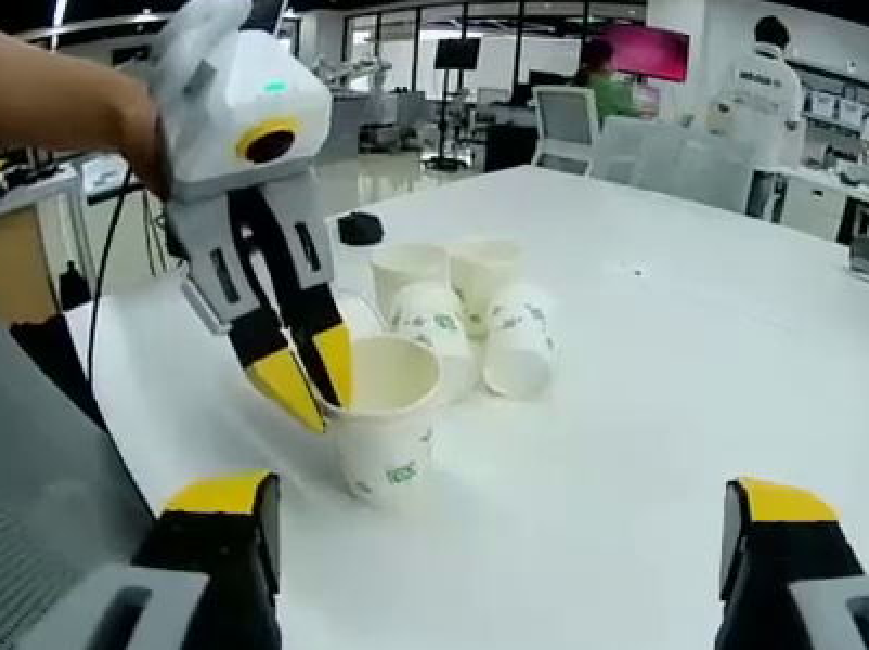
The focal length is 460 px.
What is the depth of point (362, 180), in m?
4.090
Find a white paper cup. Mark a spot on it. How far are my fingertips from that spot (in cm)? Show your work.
Where the fingertips would meet: pixel (535, 448), depth: about 12.8 cm
White paper cup: pixel (519, 367), depth: about 34.8 cm
Ahead = object depth - fingertip depth = 34.8 - 12.8 = 22.0 cm
Right of the fingertips: about 0.6 cm
Down from the fingertips: about 2.6 cm
Total distance = sqrt(ahead^2 + right^2 + down^2) = sqrt(22.0^2 + 0.6^2 + 2.6^2) = 22.2 cm
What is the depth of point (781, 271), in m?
0.700
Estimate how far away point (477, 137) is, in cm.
507.4
